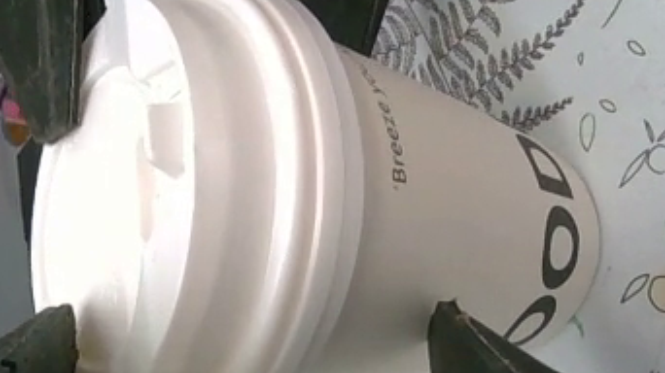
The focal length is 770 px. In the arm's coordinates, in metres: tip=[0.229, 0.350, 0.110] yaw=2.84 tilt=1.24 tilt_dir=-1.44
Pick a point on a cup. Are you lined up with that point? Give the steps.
Cup: pixel (257, 218)
Spot straight below the gripper: (254, 326)
Gap right in the image ≈ 0.027 m
Gap up in the image ≈ 0.016 m
Image right, in the arm's axes = (cos(yaw), sin(yaw)) = (cos(2.84), sin(2.84)) = (-0.955, 0.297)
Image up, in the arm's axes = (-sin(yaw), cos(yaw)) = (-0.297, -0.955)
Move = gap right × image right + gap up × image up = 0.027 × (-0.955, 0.297) + 0.016 × (-0.297, -0.955) = (-0.031, -0.007) m
New position = tip + move = (0.229, 0.350) + (-0.031, -0.007) = (0.198, 0.343) m
Distance to move = √((-0.031)² + (-0.007)²) = 0.032 m
Lined up (within 0.02 m)? 0.032 ≥ 0.02, so no
